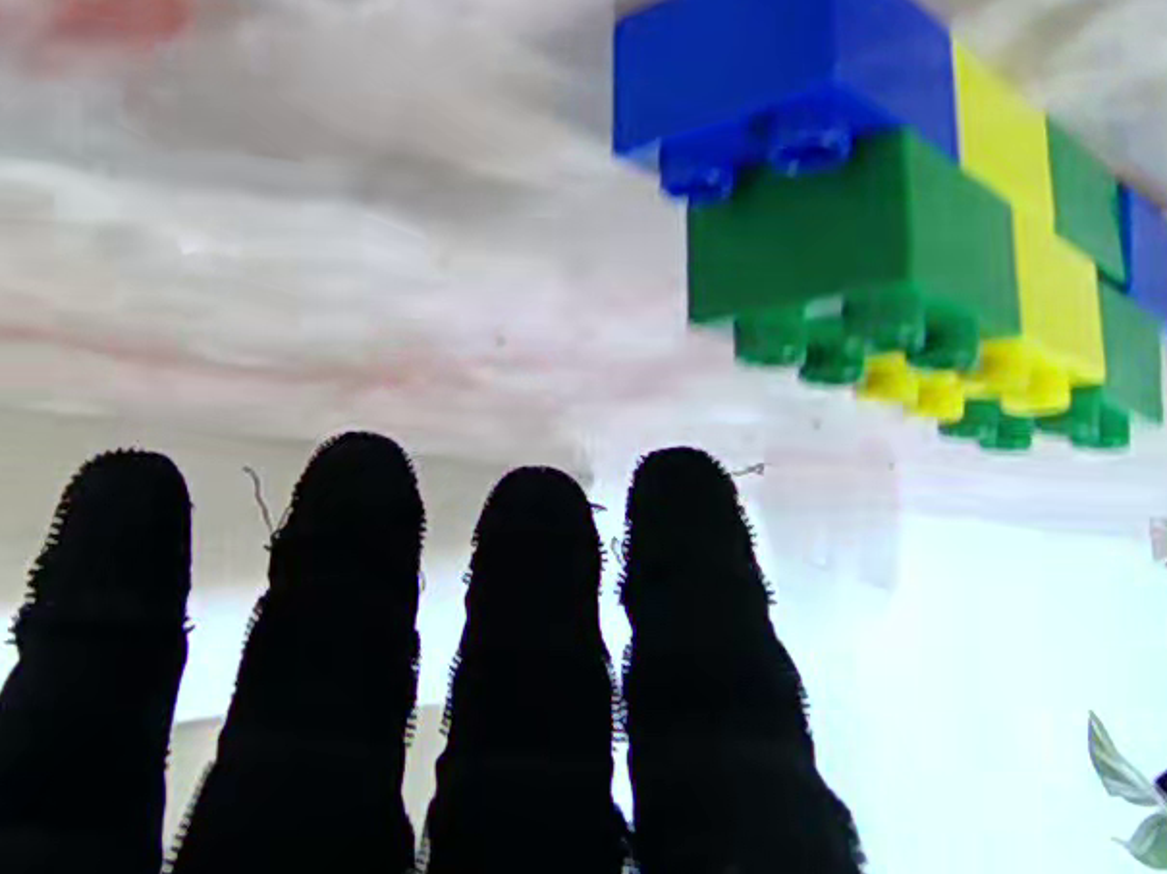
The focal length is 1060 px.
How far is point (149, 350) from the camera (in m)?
0.34
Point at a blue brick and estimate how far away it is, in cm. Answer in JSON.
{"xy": [784, 62], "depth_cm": 11.8}
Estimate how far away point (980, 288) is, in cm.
13.3
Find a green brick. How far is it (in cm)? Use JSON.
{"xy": [851, 265], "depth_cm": 12.5}
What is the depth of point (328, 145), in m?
0.18
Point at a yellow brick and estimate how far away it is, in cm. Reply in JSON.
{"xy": [1005, 159], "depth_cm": 14.7}
